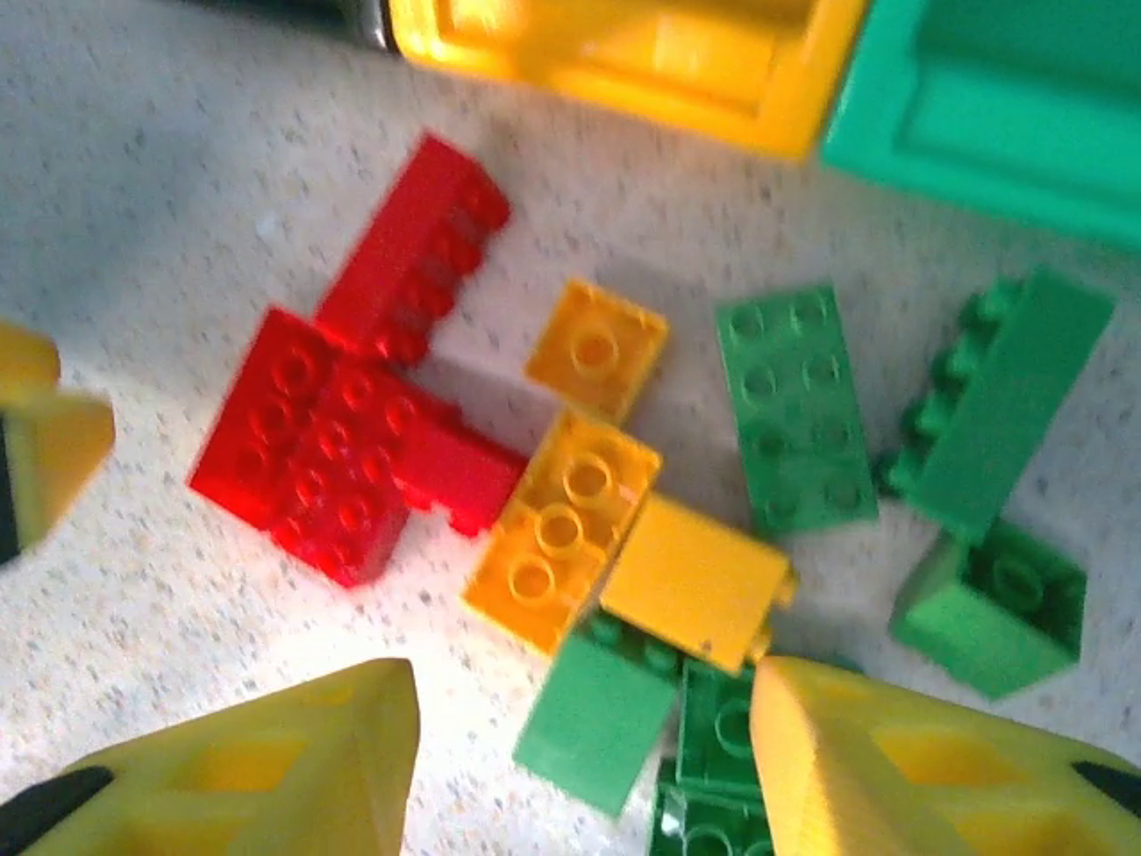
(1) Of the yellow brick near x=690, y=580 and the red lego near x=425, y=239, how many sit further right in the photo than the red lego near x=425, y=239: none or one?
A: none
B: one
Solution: B
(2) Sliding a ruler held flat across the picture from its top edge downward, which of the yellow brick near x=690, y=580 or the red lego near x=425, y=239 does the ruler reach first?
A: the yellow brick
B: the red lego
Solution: B
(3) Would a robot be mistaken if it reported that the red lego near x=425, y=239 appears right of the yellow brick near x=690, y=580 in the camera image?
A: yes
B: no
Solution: A
